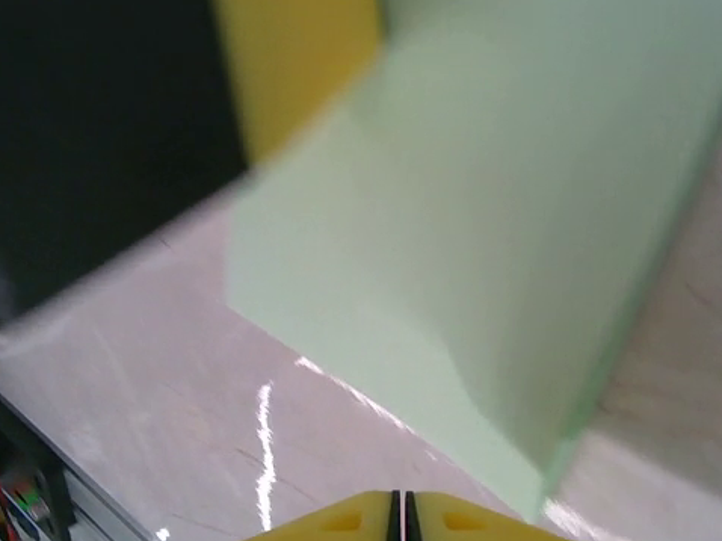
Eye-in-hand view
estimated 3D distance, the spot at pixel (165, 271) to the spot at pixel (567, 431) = 12 cm
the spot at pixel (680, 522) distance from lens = 9 cm
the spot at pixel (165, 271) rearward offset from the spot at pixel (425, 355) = 6 cm
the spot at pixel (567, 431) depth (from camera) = 10 cm
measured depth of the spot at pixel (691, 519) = 9 cm
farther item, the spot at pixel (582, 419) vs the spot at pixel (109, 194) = The spot at pixel (582, 419)
